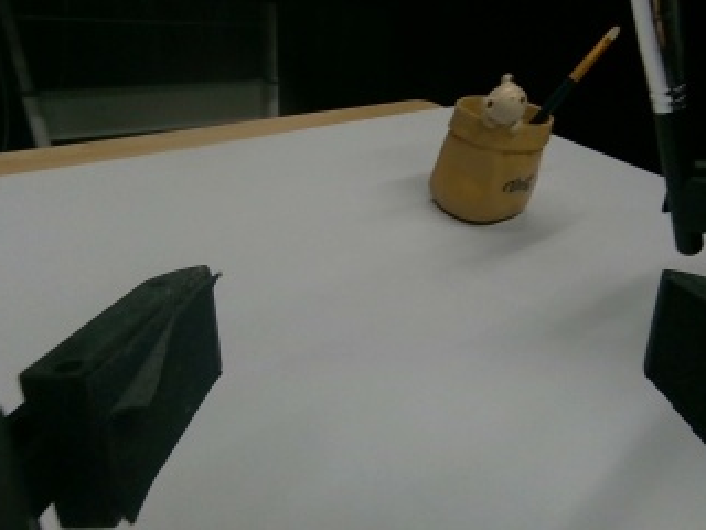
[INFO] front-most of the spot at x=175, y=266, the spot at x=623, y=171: the spot at x=175, y=266
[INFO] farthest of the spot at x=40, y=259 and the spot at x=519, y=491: the spot at x=40, y=259
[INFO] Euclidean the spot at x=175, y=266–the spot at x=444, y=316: 0.161 metres
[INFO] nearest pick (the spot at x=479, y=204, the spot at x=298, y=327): the spot at x=298, y=327
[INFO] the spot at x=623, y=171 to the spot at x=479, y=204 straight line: 0.247 metres
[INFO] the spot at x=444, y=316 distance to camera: 0.271 metres
